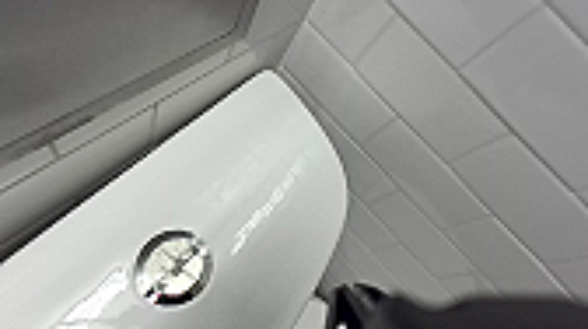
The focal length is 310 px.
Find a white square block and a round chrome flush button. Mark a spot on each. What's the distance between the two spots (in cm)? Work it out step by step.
White square block: pixel (544, 215), depth ≈ 33.0 cm
Round chrome flush button: pixel (173, 260), depth ≈ 27.4 cm
Difference in the image plane ≈ 37.3 cm
Depth difference = 33.0 - 27.4 = 5.6 cm
Distance = √(difference in the image plane² + depth difference²) = √(37.3² + 5.6²) = 37.7 cm
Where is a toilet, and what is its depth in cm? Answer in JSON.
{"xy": [194, 246], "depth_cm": 28.6}
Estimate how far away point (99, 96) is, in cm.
21.3
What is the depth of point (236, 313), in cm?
27.5
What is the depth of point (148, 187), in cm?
29.2
